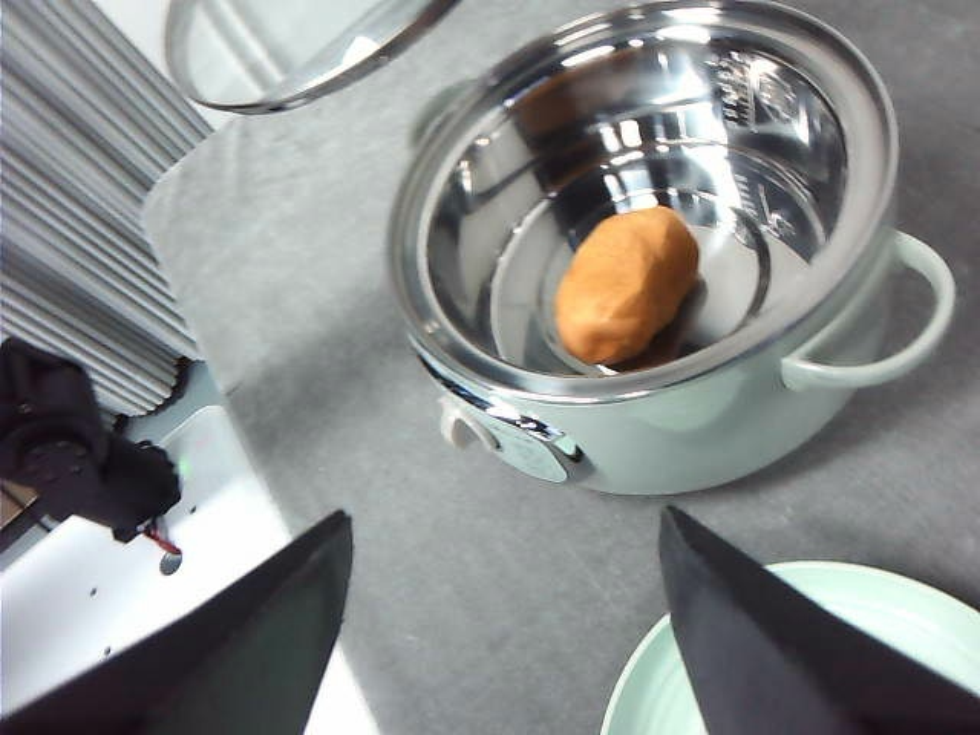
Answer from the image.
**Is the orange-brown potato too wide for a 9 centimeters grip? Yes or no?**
no

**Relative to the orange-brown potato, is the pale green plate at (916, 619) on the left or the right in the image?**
right

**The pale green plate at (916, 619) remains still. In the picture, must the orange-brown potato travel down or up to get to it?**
down

